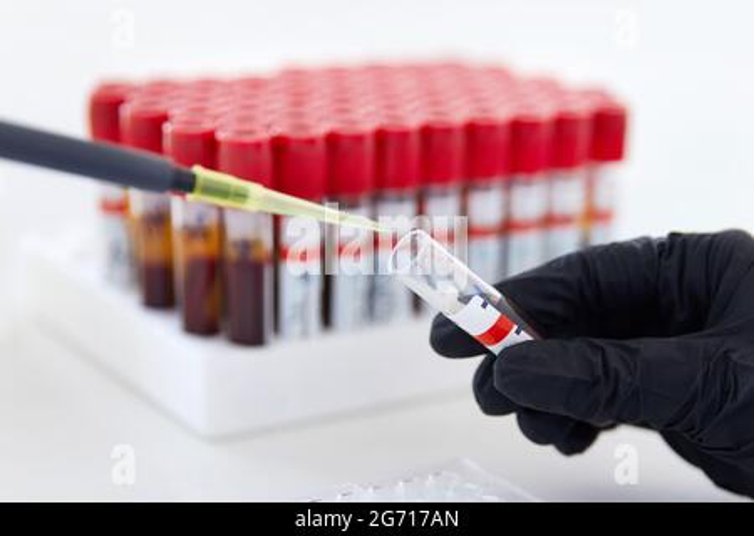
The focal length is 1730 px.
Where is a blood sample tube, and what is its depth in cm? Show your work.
Pixel: (247, 240)
Edges: (243, 126), (250, 344)
Span in pixels = sqrt((250 - 243)^2 + (344 - 126)^2) = 218 px
Physical span ≈ 7.5 cm
Distance from the camera = focal length * physical span / span in pixels = 1730 * 7.5 / 218 = 59.5 cm
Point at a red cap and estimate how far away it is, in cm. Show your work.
Pixel: (300, 161)
Edges: (295, 124), (305, 198)
Span in pixels = sqrt((305 - 295)^2 + (198 - 124)^2) = 75 px
Physical span ≈ 2.6 cm
Distance from the camera = focal length * physical span / span in pixels = 1730 * 2.6 / 75 = 60.0 cm
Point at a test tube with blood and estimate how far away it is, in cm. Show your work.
Pixel: (458, 292)
Edges: (397, 243), (521, 342)
Span in pixels = sqrt((521 - 397)^2 + (342 - 243)^2) = 159 px
Physical span ≈ 4.9 cm
Distance from the camera = focal length * physical span / span in pixels = 1730 * 4.9 / 159 = 53.3 cm
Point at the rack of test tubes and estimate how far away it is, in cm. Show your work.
Pixel: (349, 163)
Edges: (52, 324), (625, 118)
Span in pixels = sqrt((625 - 52)^2 + (324 - 118)^2) = 609 px
Physical span ≈ 22.0 cm
Distance from the camera = focal length * physical span / span in pixels = 1730 * 22.0 / 609 = 62.5 cm
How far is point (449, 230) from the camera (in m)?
0.63
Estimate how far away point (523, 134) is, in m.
0.64
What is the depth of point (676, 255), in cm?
56.7
